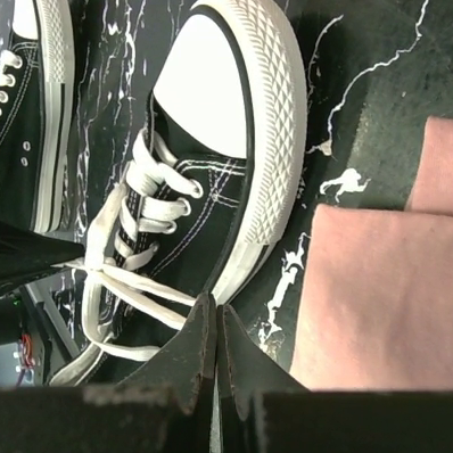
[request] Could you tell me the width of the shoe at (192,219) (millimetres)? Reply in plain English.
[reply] It's about 78 mm across.
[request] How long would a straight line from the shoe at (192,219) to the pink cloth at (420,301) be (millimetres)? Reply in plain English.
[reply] Estimated: 113 mm.
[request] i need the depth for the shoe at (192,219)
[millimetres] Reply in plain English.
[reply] Roughly 213 mm from the viewpoint.
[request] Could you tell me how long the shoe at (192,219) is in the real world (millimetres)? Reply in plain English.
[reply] Roughly 179 mm at its longest.
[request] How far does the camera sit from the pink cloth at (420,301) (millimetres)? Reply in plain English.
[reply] Close to 132 mm.
